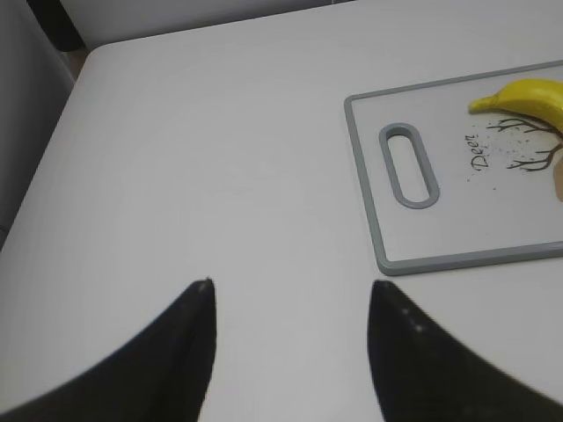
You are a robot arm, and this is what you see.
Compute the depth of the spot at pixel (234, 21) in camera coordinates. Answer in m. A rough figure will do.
0.67 m
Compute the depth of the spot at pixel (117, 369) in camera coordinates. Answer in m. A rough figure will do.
0.08 m
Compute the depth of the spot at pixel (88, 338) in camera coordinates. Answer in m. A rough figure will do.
0.37 m
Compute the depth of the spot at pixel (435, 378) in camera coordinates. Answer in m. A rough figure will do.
0.07 m
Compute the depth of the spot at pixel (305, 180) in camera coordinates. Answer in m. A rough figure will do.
0.44 m
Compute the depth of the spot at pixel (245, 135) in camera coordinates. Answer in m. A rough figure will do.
0.50 m
